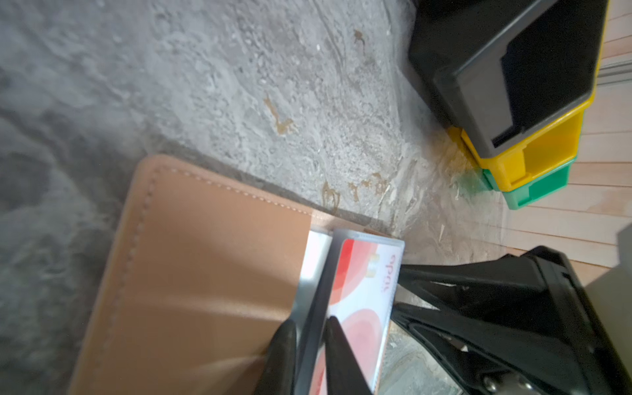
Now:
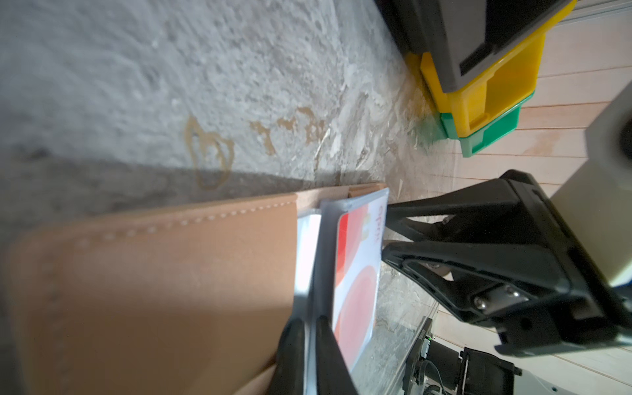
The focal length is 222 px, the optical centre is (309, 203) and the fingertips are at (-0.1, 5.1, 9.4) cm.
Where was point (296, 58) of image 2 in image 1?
[374, 145]
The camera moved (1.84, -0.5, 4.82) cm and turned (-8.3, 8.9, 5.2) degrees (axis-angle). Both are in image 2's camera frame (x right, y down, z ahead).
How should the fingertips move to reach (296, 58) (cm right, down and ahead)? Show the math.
Same point in image 1: (374, 145)
Lens distortion: small
With the camera's turn undone = (374, 145) rotated by (8.3, -8.9, -5.2) degrees = (333, 107)
Parallax in y = 107 - 58 = 49 px
Pixels from centre = 107 - 203 = -96 px
Depth = (focal length · move down - pixels from centre · move ahead) / parallax = (222 · (-0.5) - (-96) · 4.82) / 49 = (-111 - (-462.72)) / 49 = 351.72 / 49 = 7.2 cm
Right of the camera ≈ -0.4 cm
Down from the camera ≈ -4.4 cm
Offset = (right, down, depth) - fingertips = (-0.4, -4.4, 7.2) - (-0.1, 5.1, 9.4) = (-0.3, -9.5, -2.2) cm
Between the fingers? no
